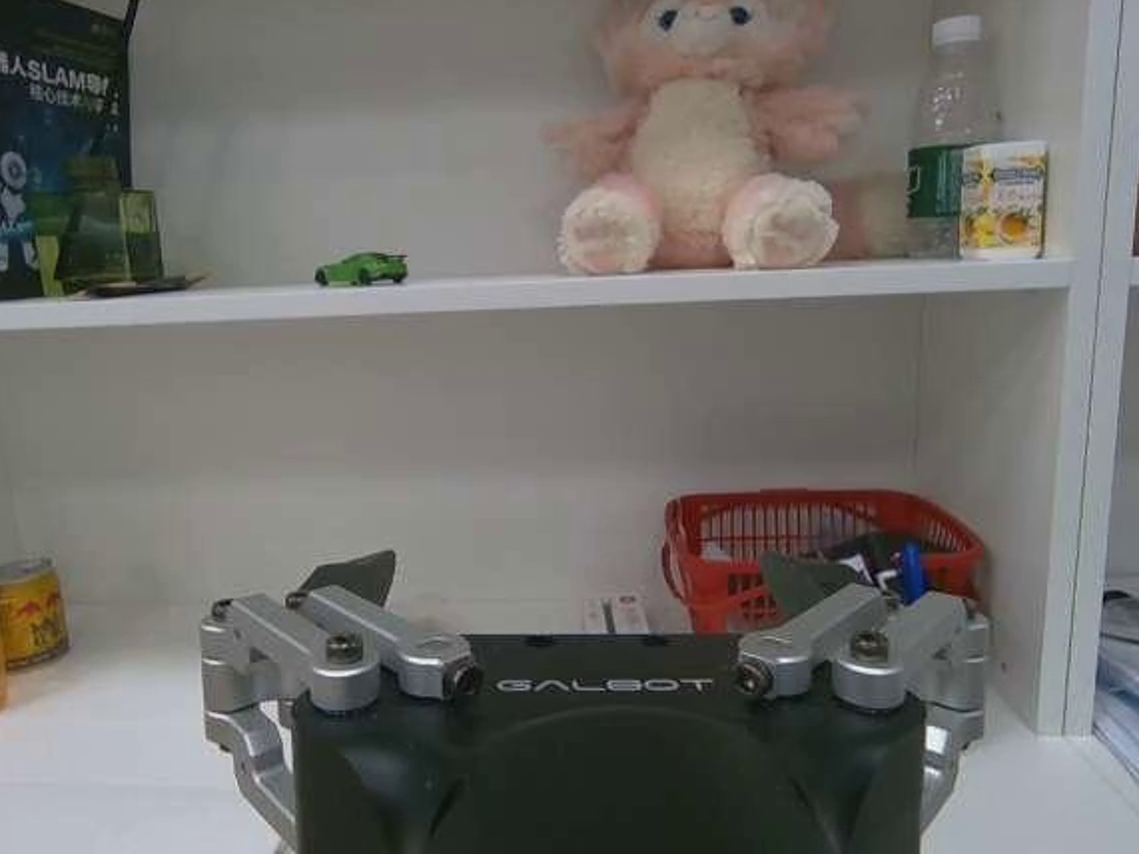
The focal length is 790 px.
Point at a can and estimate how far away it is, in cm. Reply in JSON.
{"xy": [28, 611], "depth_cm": 71.6}
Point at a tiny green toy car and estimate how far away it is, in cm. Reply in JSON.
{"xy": [362, 268], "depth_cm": 59.8}
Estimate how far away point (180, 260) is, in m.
0.797
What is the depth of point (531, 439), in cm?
80.2
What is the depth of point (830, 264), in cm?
57.2
